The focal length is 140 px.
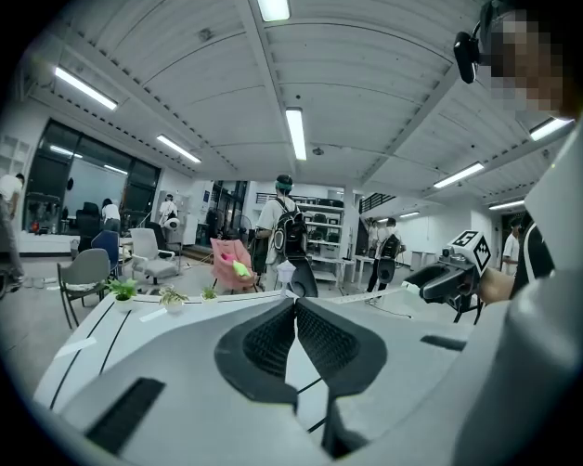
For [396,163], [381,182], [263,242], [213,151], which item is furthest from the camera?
[381,182]

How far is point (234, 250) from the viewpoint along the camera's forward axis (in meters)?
2.427

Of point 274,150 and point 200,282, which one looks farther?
point 274,150

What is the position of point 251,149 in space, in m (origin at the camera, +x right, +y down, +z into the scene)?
(-0.942, -1.927, 2.904)

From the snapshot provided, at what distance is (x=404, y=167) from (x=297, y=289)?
3434 mm

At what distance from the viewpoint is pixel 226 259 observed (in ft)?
7.029

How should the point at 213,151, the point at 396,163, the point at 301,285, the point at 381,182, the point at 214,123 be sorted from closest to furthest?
1. the point at 301,285
2. the point at 214,123
3. the point at 396,163
4. the point at 213,151
5. the point at 381,182

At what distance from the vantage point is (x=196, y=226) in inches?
177.12

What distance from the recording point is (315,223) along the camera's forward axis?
3.447 meters

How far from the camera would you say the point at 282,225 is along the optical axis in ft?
3.935

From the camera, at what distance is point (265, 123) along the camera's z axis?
203.8cm

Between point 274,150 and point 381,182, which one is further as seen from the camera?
point 381,182

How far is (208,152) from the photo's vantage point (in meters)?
2.994

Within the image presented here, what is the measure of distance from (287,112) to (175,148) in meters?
2.482

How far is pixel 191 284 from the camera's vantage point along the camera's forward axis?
80.77 inches

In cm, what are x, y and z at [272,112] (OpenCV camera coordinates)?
(-30.3, -187.2, 176.9)

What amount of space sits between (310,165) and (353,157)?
1.103 meters

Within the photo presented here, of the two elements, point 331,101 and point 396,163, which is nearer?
point 331,101

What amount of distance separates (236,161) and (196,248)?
298.3cm

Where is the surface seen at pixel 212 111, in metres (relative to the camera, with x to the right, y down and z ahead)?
(-1.332, -2.012, 1.705)

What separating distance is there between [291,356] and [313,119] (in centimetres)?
264.5

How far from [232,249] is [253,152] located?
7.579 ft

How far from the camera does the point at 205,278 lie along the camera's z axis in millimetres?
2446
